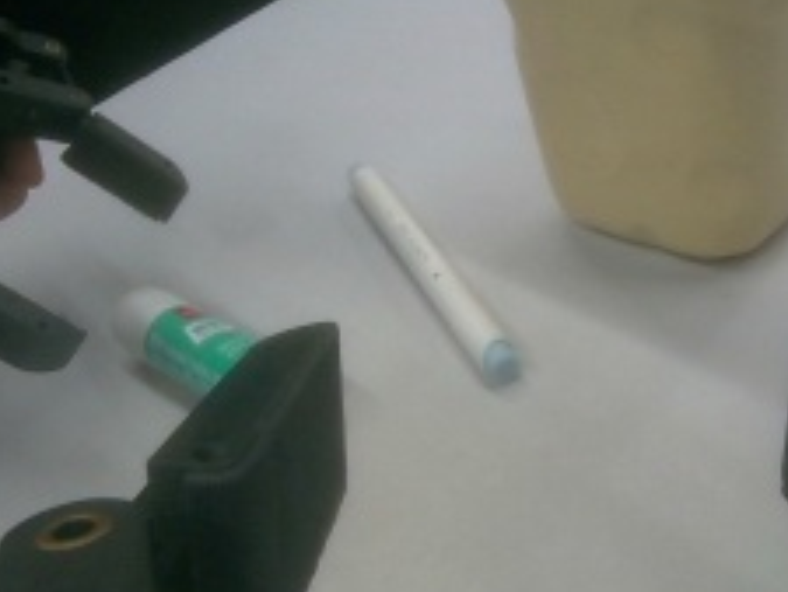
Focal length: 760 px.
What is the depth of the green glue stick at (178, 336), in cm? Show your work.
Actual size ≈ 2.5 cm
Endpoints: (162, 370), (195, 304)
Size in pixels = √((195 - 162)² + (370 - 304)²) = 74 px
Distance = focal length · actual size / size in pixels = 760 · 2.5 / 74 = 25.7 cm
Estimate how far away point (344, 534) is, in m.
0.211
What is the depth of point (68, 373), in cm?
29.4
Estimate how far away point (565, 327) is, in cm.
24.6
